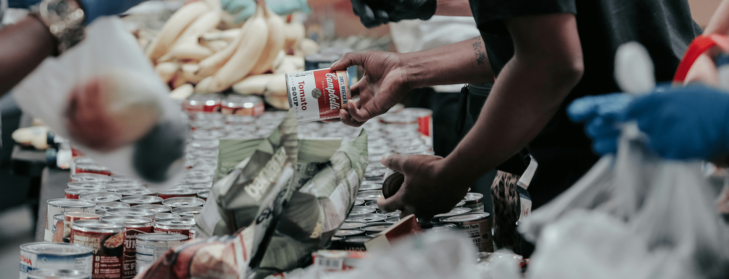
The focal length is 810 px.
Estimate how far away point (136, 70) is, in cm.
87.3
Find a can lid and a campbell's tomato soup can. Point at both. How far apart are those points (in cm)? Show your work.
Can lid: at (56, 248), depth ≈ 92.5 cm
Campbell's tomato soup can: at (317, 93), depth ≈ 120.3 cm
Gap in the image plane ≈ 34.0 cm
Depth gap = 120.3 - 92.5 = 27.8 cm
Total distance = √(gap in the image plane² + depth gap²) = √(34.0² + 27.8²) = 43.9 cm
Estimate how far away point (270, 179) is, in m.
0.87
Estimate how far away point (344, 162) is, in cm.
105.5
